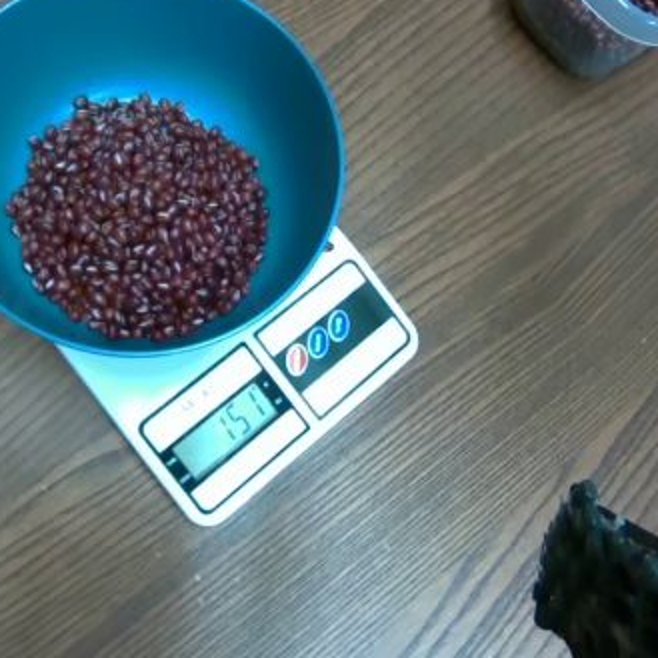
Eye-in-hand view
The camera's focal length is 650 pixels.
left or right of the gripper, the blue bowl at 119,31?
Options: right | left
left
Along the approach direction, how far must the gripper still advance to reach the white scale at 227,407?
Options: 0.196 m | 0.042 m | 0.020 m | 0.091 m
0.196 m
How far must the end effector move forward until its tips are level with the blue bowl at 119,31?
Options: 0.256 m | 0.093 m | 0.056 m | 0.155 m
0.256 m
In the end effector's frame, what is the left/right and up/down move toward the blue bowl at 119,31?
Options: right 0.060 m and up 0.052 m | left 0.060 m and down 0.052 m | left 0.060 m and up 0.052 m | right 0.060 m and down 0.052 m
left 0.060 m and up 0.052 m
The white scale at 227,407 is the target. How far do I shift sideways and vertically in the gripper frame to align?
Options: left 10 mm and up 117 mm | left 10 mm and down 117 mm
left 10 mm and down 117 mm
